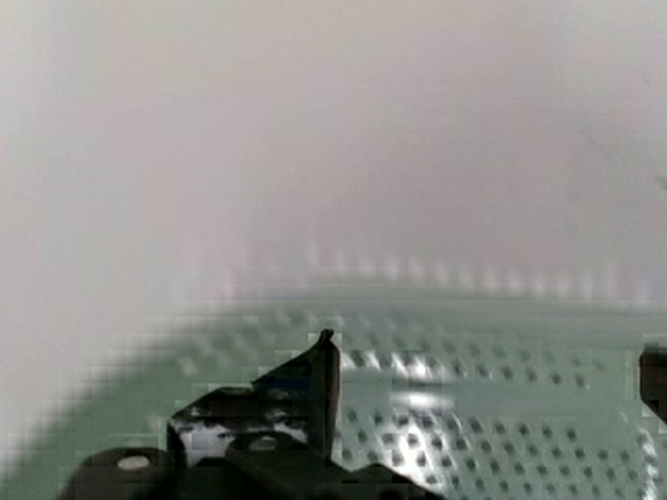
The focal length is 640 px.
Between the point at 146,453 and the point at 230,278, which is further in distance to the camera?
the point at 230,278

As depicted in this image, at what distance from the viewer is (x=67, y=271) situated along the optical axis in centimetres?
20.0

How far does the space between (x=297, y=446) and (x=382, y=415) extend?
0.094 meters

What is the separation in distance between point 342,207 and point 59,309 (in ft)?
0.302

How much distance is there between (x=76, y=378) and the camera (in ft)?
0.656

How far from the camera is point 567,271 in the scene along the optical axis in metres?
0.186

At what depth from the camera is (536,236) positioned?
18.6 cm

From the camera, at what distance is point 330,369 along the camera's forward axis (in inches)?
5.85

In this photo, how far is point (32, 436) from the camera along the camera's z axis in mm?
201

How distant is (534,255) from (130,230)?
121mm

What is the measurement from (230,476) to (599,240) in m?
0.130

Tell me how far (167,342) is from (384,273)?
0.069m

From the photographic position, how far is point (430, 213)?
0.188 metres

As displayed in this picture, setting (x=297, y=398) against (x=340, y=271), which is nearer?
(x=297, y=398)

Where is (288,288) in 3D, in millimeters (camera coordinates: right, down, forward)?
(-13, 12, 194)

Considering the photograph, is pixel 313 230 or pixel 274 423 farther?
pixel 313 230

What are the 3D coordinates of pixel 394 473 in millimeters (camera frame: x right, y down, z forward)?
(8, 30, 87)

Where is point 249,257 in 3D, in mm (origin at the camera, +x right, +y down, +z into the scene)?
(-25, 2, 194)

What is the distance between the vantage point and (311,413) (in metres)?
0.117

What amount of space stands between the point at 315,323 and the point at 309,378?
0.062m

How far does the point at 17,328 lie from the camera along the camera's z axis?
0.202 meters
